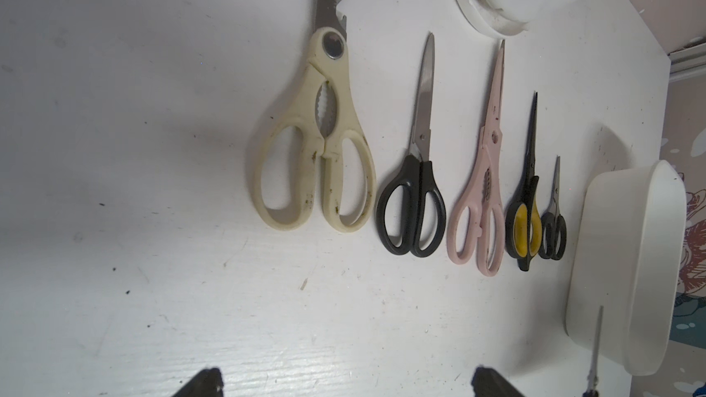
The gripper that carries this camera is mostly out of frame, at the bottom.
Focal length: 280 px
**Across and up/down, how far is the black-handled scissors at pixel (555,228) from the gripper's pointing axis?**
right by 0.248 m / down by 0.068 m

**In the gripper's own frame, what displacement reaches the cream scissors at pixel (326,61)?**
left by 0.014 m / up by 0.094 m / forward by 0.135 m

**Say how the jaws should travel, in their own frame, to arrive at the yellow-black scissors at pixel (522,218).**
right by 0.182 m / down by 0.040 m / forward by 0.200 m

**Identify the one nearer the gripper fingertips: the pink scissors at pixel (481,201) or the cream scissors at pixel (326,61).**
the cream scissors

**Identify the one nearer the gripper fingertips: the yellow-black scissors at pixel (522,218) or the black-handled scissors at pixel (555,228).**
the yellow-black scissors

